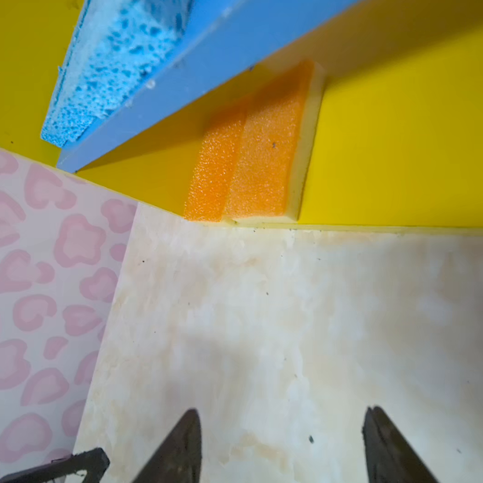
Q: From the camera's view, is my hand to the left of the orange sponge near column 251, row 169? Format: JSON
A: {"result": false}
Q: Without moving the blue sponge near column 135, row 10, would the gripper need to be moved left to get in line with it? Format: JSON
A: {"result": true}
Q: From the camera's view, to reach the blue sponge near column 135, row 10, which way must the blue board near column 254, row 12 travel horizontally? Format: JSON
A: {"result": "left"}
